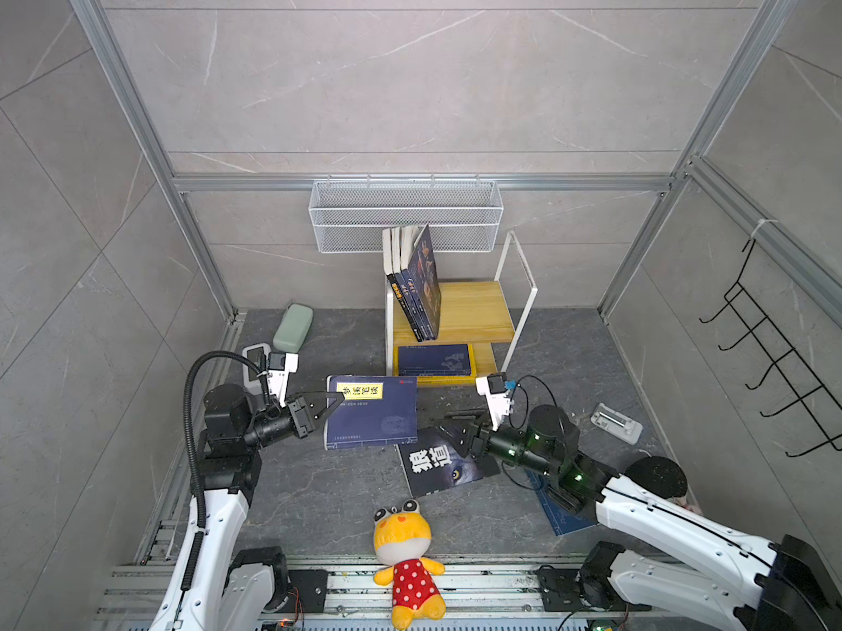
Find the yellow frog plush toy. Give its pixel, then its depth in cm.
(402, 535), 74.5 cm
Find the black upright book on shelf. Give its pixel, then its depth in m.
(386, 241), 0.791 m
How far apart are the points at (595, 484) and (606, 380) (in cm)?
59.5
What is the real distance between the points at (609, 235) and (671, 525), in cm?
80.0
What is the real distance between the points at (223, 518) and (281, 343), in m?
0.656
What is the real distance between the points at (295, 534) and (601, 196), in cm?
106.7
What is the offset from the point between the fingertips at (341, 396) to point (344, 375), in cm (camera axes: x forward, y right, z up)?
0.0, 0.6, 3.7
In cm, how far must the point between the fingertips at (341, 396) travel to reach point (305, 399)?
7.2
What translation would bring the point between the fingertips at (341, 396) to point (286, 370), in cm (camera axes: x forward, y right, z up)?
-5.3, -8.3, 5.1
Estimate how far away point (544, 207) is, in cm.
101.8
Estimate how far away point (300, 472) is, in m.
0.907
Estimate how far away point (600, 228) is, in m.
1.047
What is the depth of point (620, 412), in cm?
100.1
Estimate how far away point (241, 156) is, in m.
0.903
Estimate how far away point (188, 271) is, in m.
1.058
